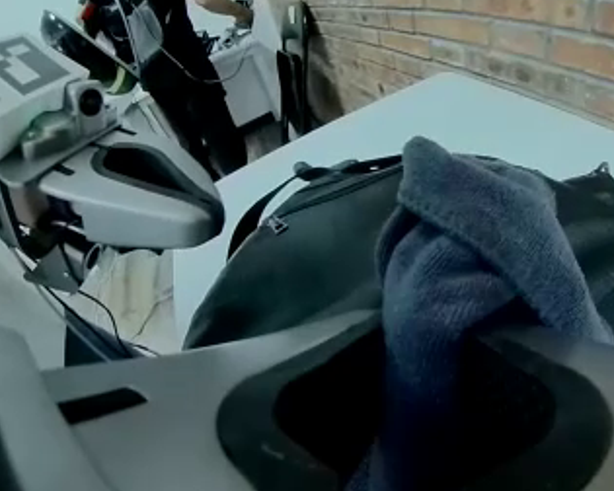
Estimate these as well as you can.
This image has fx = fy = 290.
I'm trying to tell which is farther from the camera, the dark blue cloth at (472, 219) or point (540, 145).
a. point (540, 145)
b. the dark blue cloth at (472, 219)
a
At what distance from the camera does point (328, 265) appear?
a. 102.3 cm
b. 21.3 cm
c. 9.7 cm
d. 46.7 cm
b
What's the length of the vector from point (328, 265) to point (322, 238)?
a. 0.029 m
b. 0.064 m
a
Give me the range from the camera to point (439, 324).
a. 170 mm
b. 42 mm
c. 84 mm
c
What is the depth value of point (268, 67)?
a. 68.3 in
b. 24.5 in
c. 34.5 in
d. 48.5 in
a
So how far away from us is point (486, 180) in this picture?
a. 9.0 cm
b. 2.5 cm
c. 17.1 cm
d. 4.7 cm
a
